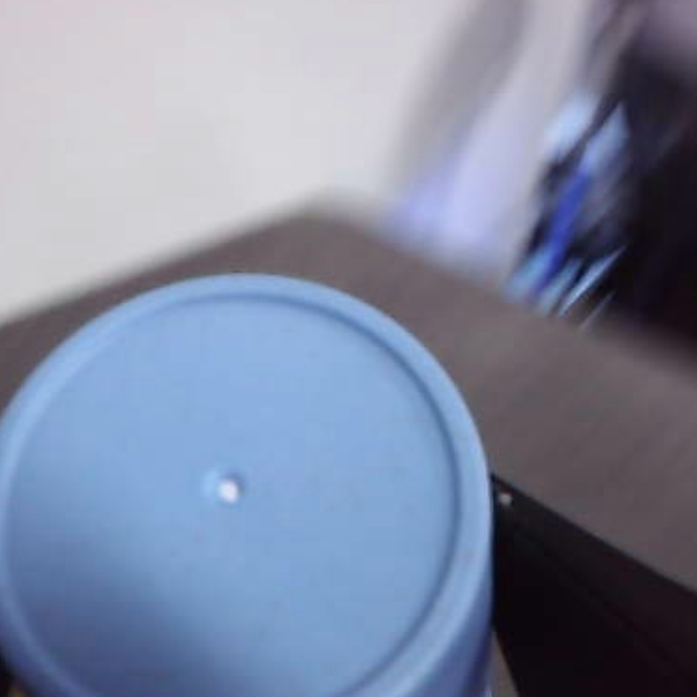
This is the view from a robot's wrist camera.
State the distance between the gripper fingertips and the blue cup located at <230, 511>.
The blue cup located at <230, 511> is 43 mm away.
